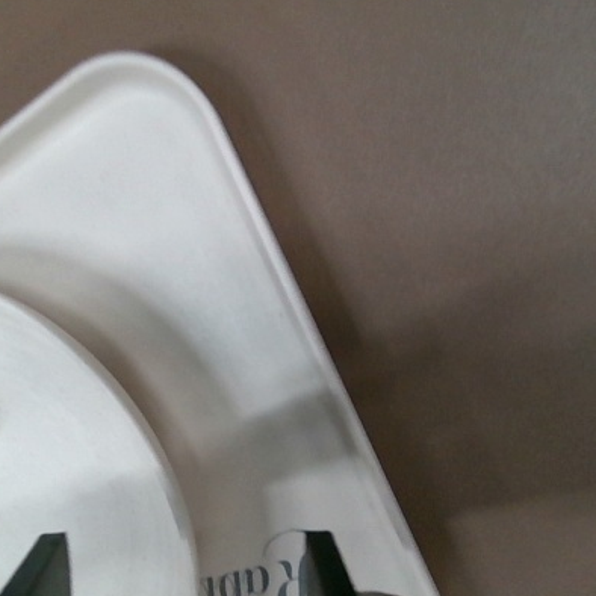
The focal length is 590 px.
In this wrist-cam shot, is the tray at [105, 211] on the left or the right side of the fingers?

Left

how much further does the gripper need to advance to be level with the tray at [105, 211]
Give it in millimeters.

39 mm

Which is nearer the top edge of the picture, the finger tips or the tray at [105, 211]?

The tray at [105, 211]

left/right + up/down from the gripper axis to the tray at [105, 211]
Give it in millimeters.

Left: 28 mm and up: 99 mm

